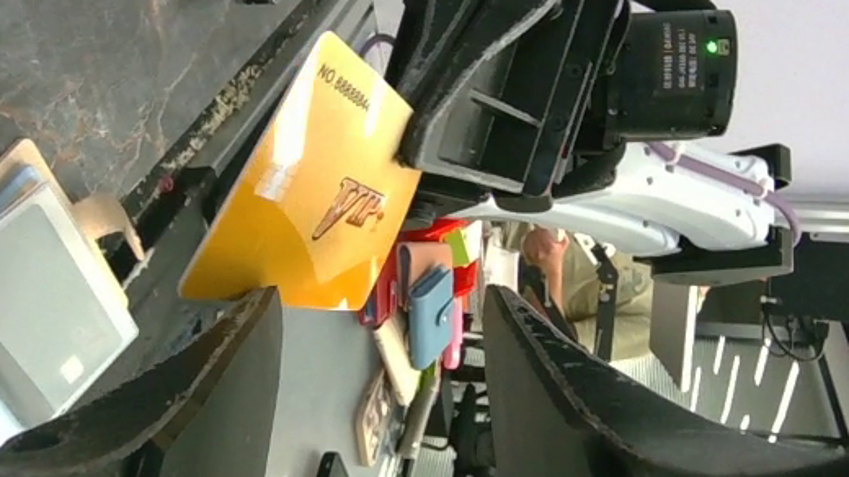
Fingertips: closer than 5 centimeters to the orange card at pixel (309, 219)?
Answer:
Yes.
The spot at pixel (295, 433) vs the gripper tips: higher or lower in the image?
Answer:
Lower.
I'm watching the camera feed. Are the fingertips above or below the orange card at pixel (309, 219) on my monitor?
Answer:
Below.
